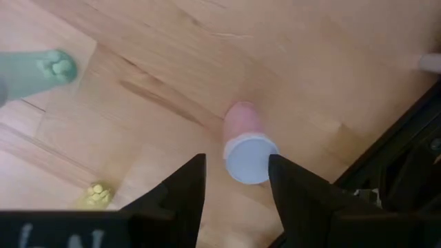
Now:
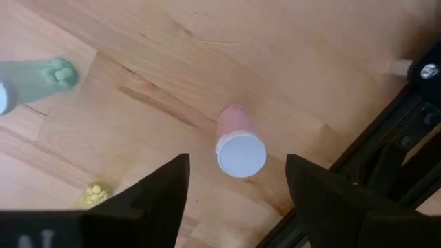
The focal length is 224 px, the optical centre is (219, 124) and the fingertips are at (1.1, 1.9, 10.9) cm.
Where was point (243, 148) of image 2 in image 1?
[254, 151]
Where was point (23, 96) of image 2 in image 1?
[17, 90]
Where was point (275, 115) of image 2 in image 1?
[288, 113]
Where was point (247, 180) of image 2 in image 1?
[258, 184]
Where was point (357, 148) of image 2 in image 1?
[378, 150]
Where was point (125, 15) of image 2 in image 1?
[128, 3]
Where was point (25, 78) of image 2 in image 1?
[21, 72]
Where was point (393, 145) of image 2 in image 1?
[422, 147]
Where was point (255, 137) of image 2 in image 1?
[267, 139]
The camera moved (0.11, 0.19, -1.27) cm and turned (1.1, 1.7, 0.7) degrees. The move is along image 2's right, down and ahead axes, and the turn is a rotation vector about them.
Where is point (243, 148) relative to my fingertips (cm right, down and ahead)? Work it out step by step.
Same point in image 1: (254, 151)
Lens distortion: small
With the camera's turn undone = (254, 151) rotated by (-1.1, -1.7, -0.7) degrees = (248, 155)
Shift in y = 155 - 148 = 7 px, too small to triangulate
Depth by eye ≈ 12.1 cm
Right of the camera = (x - centre x) × depth / focal length = (243 - 219) × 12.1 / 224 = 1.3 cm
Down from the camera = (y - centre y) × depth / focal length = (148 - 124) × 12.1 / 224 = 1.3 cm
Offset = (right, down, depth) - fingertips = (1.3, 1.3, 12.1) - (1.1, 1.9, 10.9) = (0.2, -0.6, 1.2) cm
Between the fingers? maybe
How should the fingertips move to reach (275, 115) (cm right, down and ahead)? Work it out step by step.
Same point in image 1: (288, 113)
Lens distortion: small
With the camera's turn undone = (288, 113) rotated by (-1.1, -1.7, -0.7) degrees = (281, 117)
Shift in x = 281 - 275 = 6 px, too small to triangulate
Depth by eye ≈ 17.9 cm
Right of the camera = (x - centre x) × depth / focal length = (275 - 219) × 17.9 / 224 = 4.5 cm
Down from the camera = (y - centre y) × depth / focal length = (115 - 124) × 17.9 / 224 = -0.7 cm
Offset = (right, down, depth) - fingertips = (4.5, -0.7, 17.9) - (1.1, 1.9, 10.9) = (3.4, -2.6, 7.0) cm
Between the fingers? no
